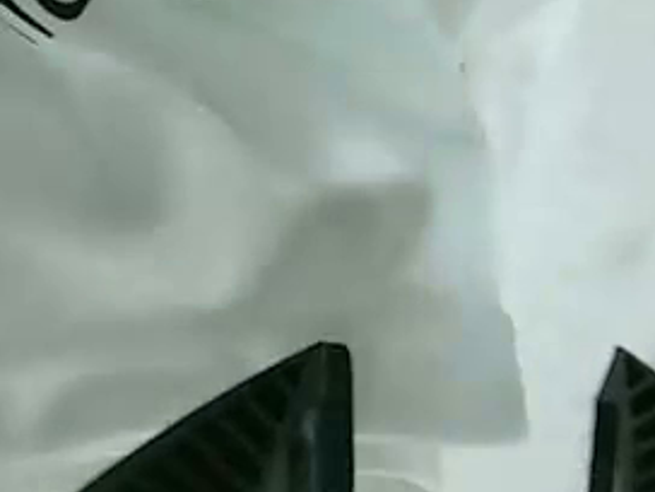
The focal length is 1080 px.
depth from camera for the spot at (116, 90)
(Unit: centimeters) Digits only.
16.9
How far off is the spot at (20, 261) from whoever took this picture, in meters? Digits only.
0.182
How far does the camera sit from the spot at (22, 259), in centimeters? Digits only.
18.2
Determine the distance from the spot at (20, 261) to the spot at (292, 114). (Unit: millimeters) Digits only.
52
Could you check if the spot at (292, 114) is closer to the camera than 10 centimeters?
No.
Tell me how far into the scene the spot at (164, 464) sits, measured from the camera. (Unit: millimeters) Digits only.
111
